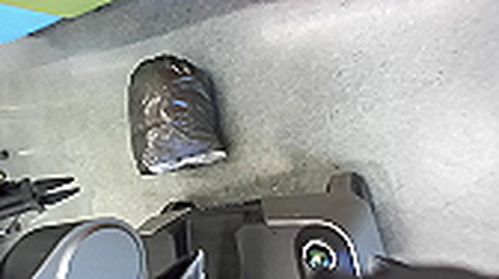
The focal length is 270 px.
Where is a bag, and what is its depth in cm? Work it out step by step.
Location: (173, 114)
Endpoints: (131, 119), (216, 105)
Span in pixels = √((216 − 131)² + (119 − 105)²) = 86 px
Physical span ≈ 23.3 cm
Depth = focal length × physical span / span in pixels = 270 × 23.3 / 86 = 73.2 cm
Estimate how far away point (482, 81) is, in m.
0.534
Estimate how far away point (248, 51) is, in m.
0.772
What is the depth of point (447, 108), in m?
0.568
